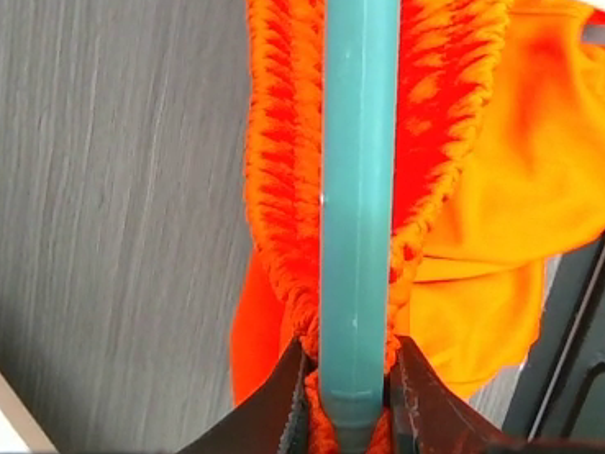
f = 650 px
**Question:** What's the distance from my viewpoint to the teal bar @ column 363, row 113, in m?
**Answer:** roughly 0.087 m

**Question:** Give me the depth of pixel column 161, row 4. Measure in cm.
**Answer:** roughly 33.9 cm

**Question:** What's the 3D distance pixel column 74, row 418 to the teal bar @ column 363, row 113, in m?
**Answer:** roughly 0.362 m

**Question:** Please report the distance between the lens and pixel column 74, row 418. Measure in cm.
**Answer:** roughly 39.3 cm

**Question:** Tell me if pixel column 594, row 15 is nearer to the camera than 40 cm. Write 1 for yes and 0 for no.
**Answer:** 1

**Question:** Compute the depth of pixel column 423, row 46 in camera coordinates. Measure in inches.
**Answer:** roughly 5.6 in

